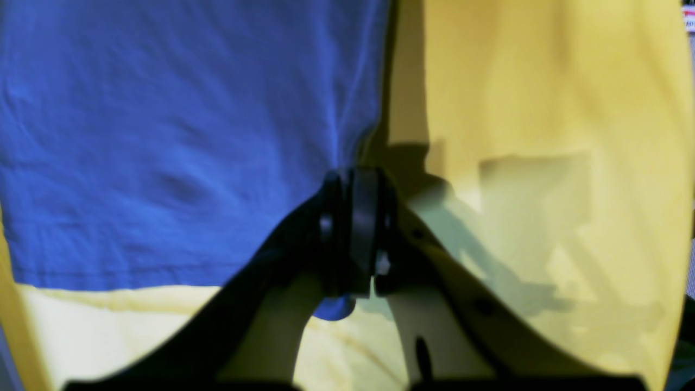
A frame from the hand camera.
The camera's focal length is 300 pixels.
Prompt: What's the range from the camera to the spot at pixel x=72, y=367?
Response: 28.5 cm or so.

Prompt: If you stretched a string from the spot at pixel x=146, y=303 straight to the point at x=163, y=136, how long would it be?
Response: Roughly 14.3 cm in a straight line.

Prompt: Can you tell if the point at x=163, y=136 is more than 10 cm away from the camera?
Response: Yep

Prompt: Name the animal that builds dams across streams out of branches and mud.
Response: The beaver

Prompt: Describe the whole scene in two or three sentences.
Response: A black gripper reaches in from the bottom of the view to the edge of a piece of blue fabric. The fabric lies on a pale yellow surface, and the gripper casts a dark shadow to the right. Darker areas can be seen beyond the surface along the right side.

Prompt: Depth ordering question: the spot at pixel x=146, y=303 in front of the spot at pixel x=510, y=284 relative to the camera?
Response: Nope

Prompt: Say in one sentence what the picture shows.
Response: A black gripper is at the edge of a blue cloth spread on a yellowish surface.

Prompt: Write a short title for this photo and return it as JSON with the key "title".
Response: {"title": "Black Gripper at a Blue Cloth"}

